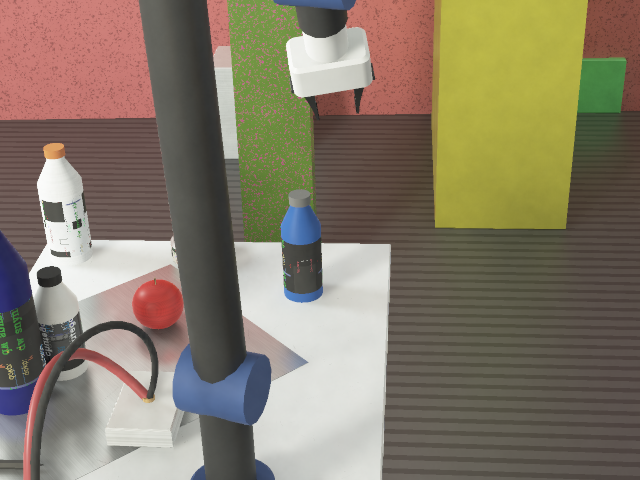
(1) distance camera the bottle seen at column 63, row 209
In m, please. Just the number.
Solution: 1.58
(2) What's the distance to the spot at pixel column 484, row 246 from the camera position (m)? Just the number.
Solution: 3.07
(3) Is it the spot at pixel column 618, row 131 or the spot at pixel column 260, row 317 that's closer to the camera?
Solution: spot at pixel column 260, row 317
